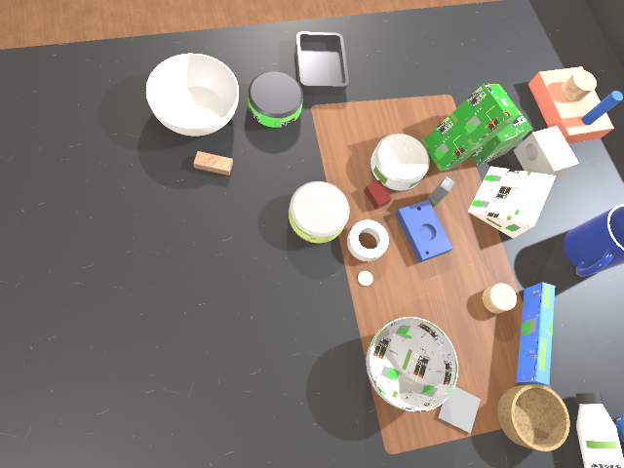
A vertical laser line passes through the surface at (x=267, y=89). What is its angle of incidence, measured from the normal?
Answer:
around 0°
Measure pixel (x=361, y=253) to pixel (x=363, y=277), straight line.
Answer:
around 3.6 cm
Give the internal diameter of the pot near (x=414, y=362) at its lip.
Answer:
around 11.0 cm
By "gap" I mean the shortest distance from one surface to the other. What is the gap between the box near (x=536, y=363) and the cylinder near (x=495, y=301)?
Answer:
around 2.3 cm
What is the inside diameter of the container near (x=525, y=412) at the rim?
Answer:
around 7.0 cm
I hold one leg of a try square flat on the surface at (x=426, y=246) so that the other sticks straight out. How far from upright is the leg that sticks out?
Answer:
around 1°
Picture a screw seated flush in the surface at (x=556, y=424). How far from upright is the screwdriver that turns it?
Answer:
around 87°
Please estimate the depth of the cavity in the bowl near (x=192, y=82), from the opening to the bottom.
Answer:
around 4.5 cm
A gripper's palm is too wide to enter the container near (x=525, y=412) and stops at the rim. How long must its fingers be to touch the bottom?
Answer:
around 3.0 cm
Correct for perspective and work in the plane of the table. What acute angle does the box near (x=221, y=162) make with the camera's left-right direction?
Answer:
around 10°
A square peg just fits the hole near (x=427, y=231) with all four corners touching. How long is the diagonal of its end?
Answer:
around 2.6 cm
